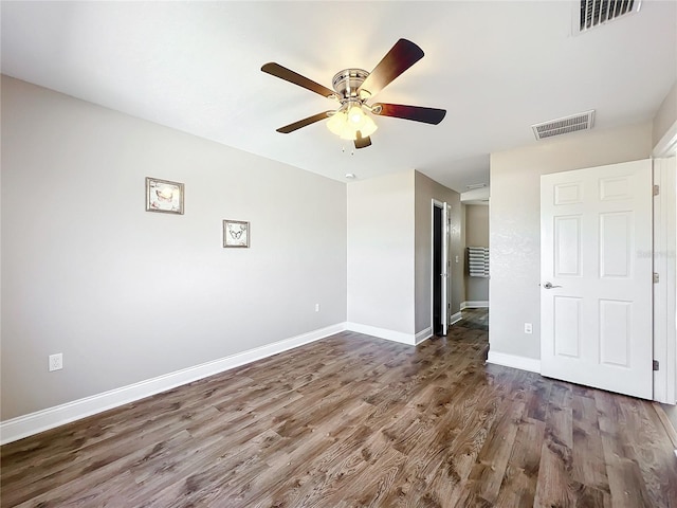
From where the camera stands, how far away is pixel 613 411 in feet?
7.39

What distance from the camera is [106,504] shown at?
1442mm

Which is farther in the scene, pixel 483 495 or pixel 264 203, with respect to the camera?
pixel 264 203

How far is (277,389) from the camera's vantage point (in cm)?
266

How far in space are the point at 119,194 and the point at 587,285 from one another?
14.6ft

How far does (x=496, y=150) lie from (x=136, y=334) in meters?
4.26

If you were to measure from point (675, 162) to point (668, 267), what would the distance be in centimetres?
89

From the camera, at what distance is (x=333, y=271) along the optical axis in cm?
455

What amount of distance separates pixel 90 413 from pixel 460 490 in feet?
9.20

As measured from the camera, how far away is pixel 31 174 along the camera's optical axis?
202cm

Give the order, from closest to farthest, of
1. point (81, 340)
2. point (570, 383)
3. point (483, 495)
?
point (483, 495), point (81, 340), point (570, 383)

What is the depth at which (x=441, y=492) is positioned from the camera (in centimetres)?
149

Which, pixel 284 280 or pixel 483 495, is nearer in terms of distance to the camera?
pixel 483 495

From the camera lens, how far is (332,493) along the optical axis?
149cm

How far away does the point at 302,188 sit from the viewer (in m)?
4.04

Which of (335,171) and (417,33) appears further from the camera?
(335,171)

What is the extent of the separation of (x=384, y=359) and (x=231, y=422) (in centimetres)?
191

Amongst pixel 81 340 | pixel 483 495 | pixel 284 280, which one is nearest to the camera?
pixel 483 495

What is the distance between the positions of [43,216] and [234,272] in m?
1.63

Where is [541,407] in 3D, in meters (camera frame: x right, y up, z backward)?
(1.72, -1.31, -2.31)

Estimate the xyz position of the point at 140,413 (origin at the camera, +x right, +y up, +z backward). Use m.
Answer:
(-1.65, -1.33, -2.27)

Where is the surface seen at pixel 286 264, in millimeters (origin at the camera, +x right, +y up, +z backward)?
(-738, -142, -3840)

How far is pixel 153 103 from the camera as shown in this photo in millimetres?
2258
